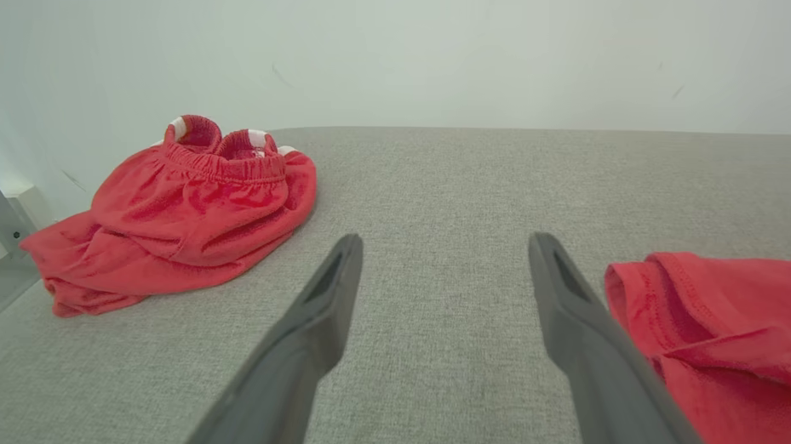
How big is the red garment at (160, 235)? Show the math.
True size ≈ 17.1 cm
Edges: (58, 314), (276, 146)
Size in the image = √((276 - 58)² + (314 - 146)²) = 275 px
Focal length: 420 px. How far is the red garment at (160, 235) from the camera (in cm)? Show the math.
Depth = focal length × true size / size in the image = 420 × 17.1 / 275 = 26.1 cm
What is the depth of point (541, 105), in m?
0.596
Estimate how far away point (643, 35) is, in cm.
53.5
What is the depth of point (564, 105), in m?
0.593
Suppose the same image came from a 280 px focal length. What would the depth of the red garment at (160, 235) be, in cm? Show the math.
Depth = focal length × true size / size in the image = 280 × 17.1 / 275 = 17.4 cm
